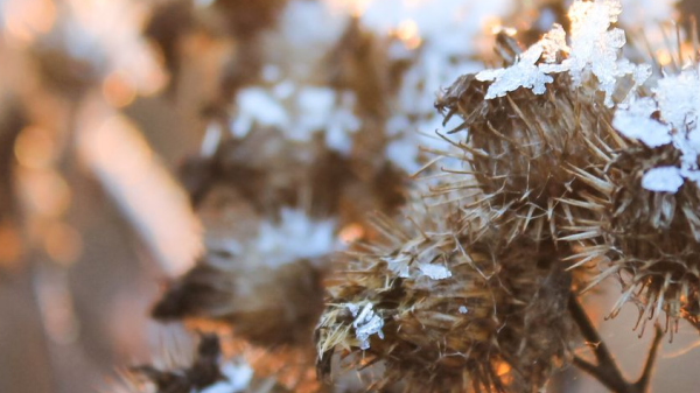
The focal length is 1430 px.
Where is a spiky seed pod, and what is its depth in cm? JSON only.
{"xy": [448, 313], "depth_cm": 15.3}
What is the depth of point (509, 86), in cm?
15.2
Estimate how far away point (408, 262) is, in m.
0.155
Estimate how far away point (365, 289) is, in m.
0.155
